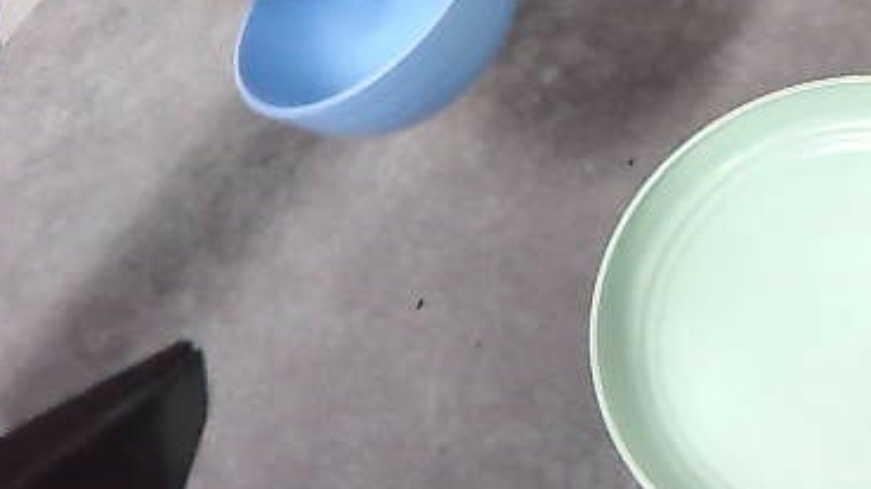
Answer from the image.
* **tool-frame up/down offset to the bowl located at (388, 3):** 6.1 centimeters down
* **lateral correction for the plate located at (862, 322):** Right
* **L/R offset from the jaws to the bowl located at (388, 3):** 9.9 centimeters left
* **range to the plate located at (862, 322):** 40.5 centimeters
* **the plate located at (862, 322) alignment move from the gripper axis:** 10.1 centimeters right, 14.7 centimeters down
